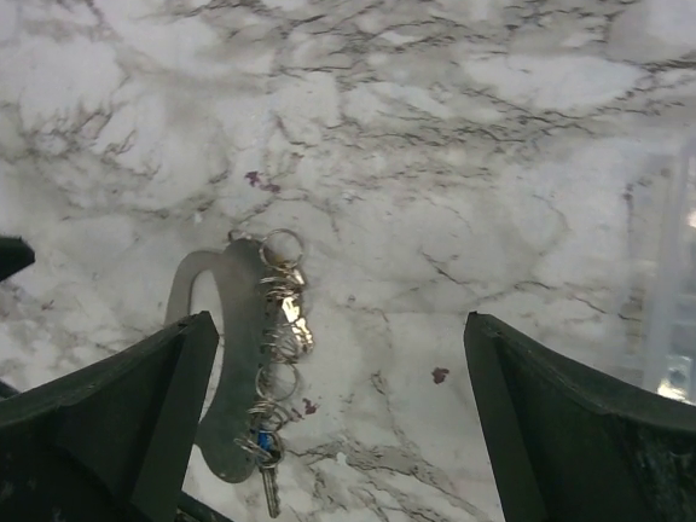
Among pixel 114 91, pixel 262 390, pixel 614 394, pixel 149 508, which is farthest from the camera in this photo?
pixel 114 91

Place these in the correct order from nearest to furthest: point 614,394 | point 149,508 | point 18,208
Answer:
point 614,394, point 149,508, point 18,208

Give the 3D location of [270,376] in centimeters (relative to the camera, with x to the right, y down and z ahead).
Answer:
(-4.6, 6.8, 27.9)

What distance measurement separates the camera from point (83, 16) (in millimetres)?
324

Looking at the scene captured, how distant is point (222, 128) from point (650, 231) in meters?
0.232

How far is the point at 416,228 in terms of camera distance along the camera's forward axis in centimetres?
24.2

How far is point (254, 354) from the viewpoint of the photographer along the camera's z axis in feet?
0.917

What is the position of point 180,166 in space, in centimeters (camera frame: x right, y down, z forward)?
(-10.5, -5.9, 29.8)

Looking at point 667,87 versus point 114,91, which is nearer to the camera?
point 667,87

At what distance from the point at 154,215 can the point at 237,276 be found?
2.97 inches

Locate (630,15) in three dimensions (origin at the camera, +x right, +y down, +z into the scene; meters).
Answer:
(0.123, -0.107, 0.202)

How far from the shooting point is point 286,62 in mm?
267

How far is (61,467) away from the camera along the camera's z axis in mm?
75

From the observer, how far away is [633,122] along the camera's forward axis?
20.3 centimetres

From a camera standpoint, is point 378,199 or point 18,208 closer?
point 378,199

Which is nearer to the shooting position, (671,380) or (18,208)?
(671,380)

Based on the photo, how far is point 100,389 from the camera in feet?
0.290

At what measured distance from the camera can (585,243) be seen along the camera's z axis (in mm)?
213

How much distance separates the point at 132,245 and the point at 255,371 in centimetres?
12.2

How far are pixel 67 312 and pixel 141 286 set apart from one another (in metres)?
0.076

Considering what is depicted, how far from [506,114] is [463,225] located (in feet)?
0.184

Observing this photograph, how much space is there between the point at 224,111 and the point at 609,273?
226 mm

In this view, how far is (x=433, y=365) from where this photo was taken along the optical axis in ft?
0.793
